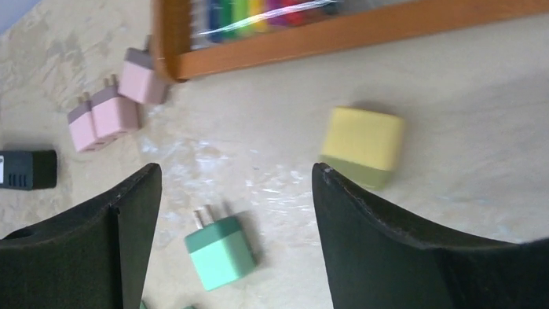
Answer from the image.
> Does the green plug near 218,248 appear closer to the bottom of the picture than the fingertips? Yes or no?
yes
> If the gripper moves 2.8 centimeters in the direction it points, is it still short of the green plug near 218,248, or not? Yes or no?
no
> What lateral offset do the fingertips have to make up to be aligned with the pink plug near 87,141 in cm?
15.6 to the left
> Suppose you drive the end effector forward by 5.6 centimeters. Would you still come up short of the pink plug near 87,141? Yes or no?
yes
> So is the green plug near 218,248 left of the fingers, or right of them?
left
